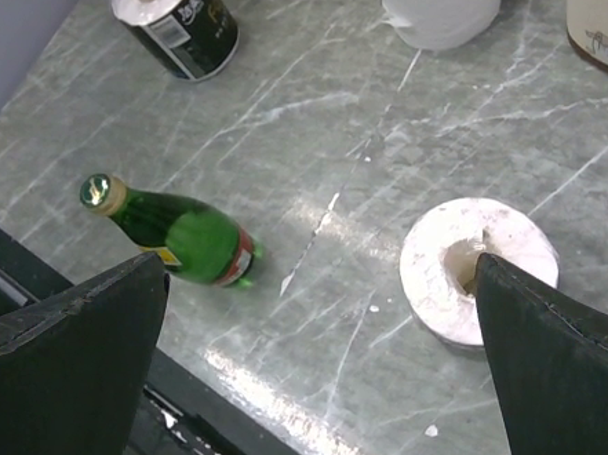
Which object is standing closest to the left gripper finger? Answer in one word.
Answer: Bottle
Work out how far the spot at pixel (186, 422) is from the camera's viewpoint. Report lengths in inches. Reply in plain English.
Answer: I'd say 19.8 inches.
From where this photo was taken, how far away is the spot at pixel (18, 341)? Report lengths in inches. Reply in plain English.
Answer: Depth: 3.5 inches.
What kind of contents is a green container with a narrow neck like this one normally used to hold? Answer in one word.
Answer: Liquid
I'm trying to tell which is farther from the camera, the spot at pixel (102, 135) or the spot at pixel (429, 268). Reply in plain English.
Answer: The spot at pixel (102, 135) sits farther back.
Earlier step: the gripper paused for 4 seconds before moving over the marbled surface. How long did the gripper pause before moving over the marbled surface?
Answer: The gripper paused for 4 seconds.
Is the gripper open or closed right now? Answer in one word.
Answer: Open
